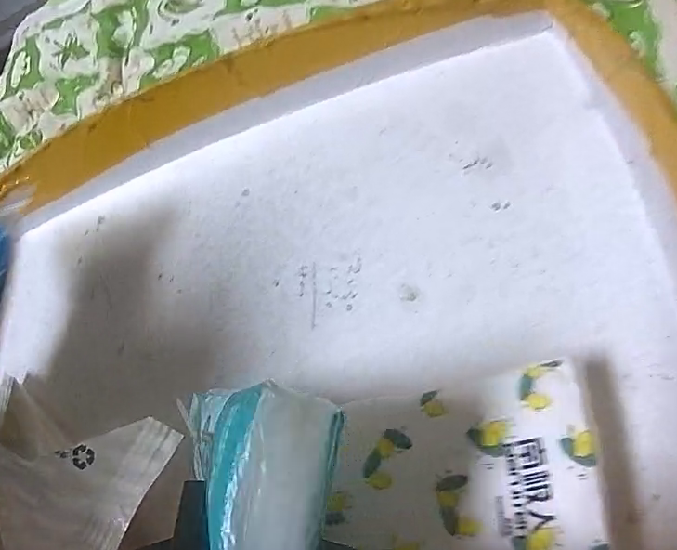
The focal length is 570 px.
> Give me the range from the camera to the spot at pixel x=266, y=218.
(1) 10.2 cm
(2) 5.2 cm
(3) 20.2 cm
(3)
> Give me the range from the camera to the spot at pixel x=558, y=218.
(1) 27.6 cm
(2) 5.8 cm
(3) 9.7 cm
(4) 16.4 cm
(4)
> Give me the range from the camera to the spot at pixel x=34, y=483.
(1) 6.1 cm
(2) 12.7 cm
(2)
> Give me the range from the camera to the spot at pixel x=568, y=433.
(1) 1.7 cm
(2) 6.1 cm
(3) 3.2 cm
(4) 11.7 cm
(4)
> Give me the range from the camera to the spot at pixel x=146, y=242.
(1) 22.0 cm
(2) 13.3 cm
(1)
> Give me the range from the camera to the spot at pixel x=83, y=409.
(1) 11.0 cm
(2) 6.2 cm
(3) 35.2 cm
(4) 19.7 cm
(4)
